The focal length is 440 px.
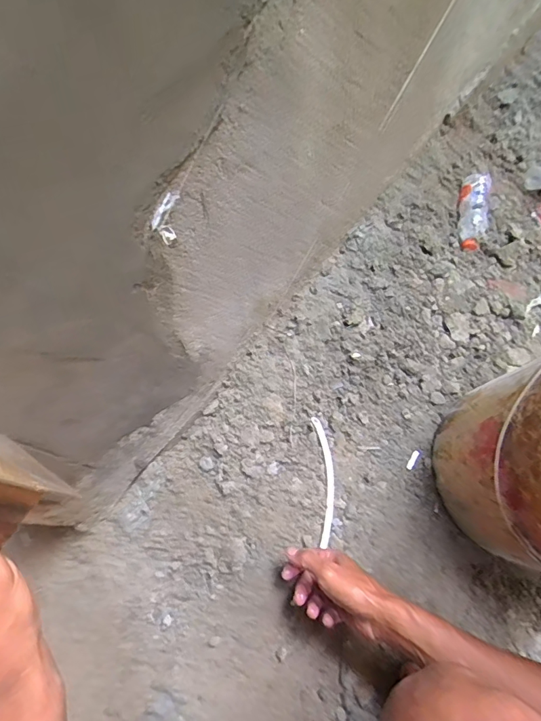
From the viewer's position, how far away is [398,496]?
2.175 feet

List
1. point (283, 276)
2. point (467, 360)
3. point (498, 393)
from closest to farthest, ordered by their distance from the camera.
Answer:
point (498, 393), point (283, 276), point (467, 360)

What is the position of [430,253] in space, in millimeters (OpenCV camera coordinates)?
(273, -182, 751)

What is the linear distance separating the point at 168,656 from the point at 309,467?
0.303m

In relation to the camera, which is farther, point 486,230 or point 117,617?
point 486,230

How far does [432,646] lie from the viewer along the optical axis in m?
0.459

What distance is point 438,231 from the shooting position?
0.775 metres

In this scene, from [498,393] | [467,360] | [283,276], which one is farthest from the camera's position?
[467,360]

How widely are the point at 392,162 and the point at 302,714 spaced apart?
831 mm

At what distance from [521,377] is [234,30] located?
0.443 metres

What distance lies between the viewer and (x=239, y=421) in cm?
63.8

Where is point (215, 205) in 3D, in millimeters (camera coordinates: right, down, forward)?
(-50, -141, 401)

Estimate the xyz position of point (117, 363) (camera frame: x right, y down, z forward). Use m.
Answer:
(-0.143, 0.003, 0.412)

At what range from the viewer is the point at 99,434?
1.506ft

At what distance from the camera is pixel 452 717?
258mm

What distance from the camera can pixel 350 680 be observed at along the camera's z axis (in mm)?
582

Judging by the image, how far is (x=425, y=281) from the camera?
742mm

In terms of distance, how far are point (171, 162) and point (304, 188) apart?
0.236 metres

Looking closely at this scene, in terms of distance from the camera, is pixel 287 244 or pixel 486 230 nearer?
pixel 287 244

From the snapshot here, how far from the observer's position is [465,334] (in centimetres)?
73.5

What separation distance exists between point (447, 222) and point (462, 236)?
3.9cm

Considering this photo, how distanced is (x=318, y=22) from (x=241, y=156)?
12.5 cm
